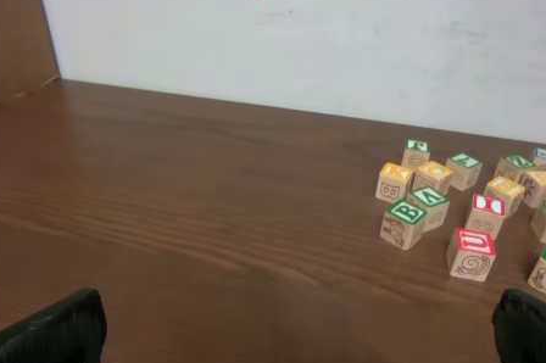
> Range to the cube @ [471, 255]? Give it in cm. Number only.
32.3
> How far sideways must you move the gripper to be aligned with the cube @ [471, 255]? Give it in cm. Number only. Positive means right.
14.3
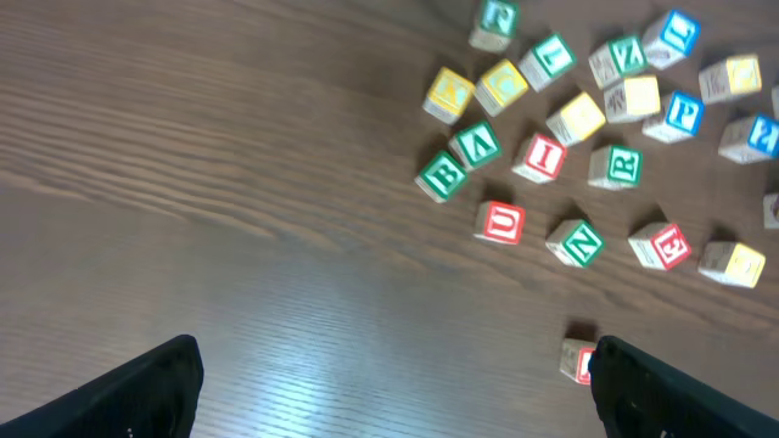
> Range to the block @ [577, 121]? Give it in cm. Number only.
33.3
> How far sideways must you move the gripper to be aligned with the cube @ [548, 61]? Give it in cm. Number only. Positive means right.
13.2
